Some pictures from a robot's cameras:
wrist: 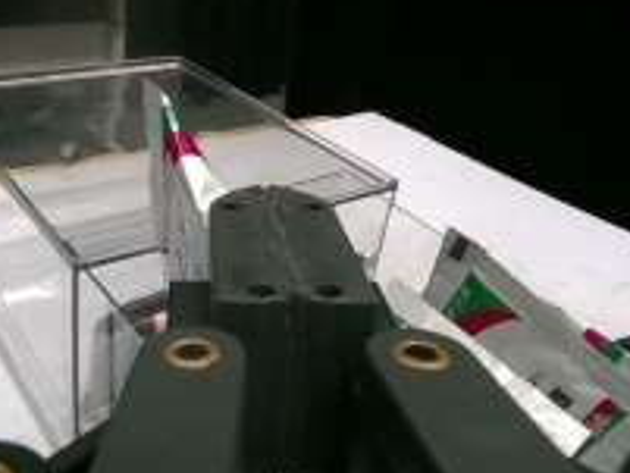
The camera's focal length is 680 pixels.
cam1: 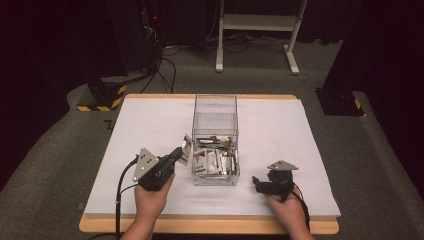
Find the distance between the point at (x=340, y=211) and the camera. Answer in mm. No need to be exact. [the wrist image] Approximately 299 mm
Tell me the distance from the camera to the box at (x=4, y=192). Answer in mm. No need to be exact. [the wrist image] Approximately 257 mm
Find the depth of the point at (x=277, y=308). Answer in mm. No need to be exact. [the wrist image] Approximately 80 mm
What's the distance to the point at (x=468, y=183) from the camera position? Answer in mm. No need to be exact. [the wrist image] Approximately 609 mm
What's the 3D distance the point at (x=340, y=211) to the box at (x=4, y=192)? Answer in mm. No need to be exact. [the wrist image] Approximately 141 mm
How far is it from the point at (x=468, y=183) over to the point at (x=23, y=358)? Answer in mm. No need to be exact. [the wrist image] Approximately 425 mm
